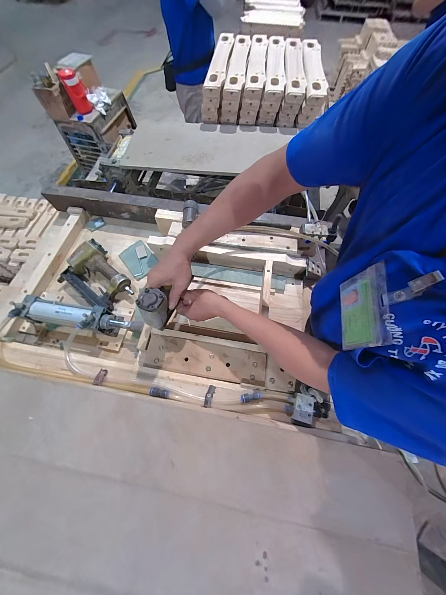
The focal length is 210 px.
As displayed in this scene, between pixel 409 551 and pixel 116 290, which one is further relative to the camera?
pixel 116 290

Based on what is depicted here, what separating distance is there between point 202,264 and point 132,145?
551mm

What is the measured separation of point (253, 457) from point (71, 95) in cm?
215.5

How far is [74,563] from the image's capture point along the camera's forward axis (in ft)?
0.936

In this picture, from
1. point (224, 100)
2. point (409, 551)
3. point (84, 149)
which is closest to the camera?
point (409, 551)

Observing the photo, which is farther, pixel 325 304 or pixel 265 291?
pixel 265 291

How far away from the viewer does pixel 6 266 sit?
3.735 ft

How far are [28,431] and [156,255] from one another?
51.7 cm

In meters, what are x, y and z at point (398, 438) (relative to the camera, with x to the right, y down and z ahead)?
(0.202, 0.162, 0.236)

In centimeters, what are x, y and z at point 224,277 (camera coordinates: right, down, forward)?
(0.5, -6.2, 63.4)

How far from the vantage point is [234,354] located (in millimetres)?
492

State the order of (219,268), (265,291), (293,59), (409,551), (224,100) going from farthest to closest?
(293,59), (224,100), (219,268), (265,291), (409,551)

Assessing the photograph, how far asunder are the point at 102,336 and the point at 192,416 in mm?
362

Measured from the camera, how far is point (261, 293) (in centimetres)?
60.8

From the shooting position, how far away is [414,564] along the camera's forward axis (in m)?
0.282

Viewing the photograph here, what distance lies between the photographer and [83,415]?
1.197ft

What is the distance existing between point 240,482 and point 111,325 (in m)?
0.445

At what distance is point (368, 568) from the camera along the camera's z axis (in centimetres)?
28.4

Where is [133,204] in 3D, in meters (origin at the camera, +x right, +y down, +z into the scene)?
(-0.295, -0.308, 0.678)

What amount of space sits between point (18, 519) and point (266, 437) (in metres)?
0.390

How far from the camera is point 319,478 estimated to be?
1.057ft

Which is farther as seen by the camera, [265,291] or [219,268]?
[219,268]

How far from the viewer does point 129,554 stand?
29.0cm
